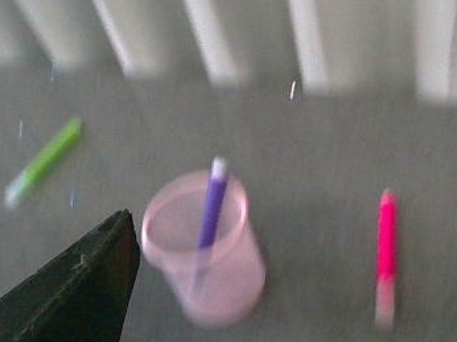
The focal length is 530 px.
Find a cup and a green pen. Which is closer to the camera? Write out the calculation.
Cup: at (215, 281), depth ≈ 42.1 cm
Green pen: at (66, 137), depth ≈ 69.7 cm
Depths: 42.1 < 69.7
Closer: cup
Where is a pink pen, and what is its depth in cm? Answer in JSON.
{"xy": [386, 259], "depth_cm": 47.6}
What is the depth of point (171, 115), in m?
0.716
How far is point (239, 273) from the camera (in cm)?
43.9
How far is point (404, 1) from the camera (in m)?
0.624
